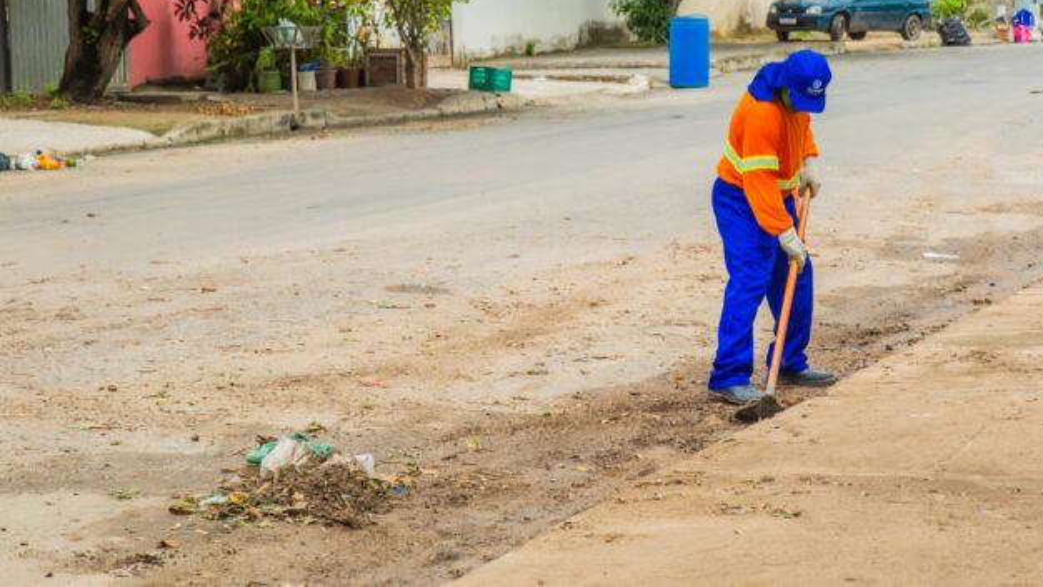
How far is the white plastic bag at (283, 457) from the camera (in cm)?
682.8
